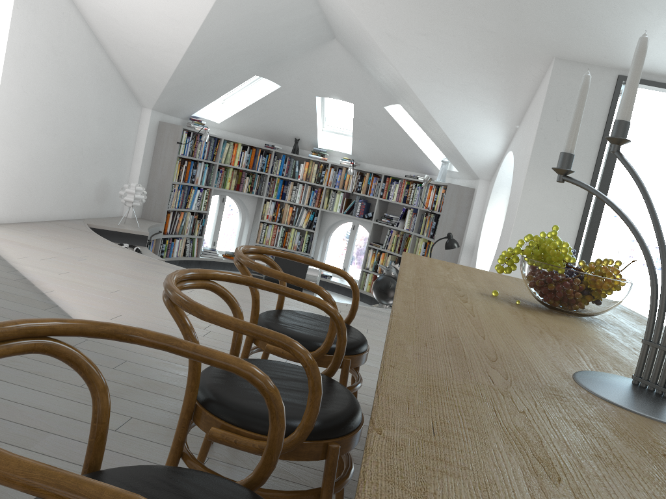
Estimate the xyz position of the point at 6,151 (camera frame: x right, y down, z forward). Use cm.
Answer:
(-301, -74, 532)

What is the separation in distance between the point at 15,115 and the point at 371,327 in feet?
12.5

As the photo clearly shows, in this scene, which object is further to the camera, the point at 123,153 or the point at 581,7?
the point at 123,153

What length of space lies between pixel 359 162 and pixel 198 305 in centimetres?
839

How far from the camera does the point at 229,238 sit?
28.5 meters

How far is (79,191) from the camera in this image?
661 cm

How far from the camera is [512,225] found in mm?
4920

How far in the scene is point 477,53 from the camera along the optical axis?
4956mm

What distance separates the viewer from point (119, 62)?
667 centimetres

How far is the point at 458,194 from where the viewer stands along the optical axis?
291 inches

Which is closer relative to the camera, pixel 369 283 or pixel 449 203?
pixel 449 203

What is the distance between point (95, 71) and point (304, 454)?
20.0ft

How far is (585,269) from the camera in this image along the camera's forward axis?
1924 millimetres

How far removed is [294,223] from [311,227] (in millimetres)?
388

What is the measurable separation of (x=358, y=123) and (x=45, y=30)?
453cm

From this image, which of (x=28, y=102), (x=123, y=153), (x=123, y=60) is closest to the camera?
(x=28, y=102)

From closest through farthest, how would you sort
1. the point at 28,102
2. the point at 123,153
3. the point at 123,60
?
the point at 28,102, the point at 123,60, the point at 123,153

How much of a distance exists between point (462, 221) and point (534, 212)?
2554mm

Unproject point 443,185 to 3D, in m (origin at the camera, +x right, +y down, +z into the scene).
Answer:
(1.52, -0.65, 7.97)

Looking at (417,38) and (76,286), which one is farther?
(417,38)

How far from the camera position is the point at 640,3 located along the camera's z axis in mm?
4041

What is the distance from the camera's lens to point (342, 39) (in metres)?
6.94

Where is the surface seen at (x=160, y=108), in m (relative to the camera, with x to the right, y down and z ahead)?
(-2.30, -1.65, 7.67)
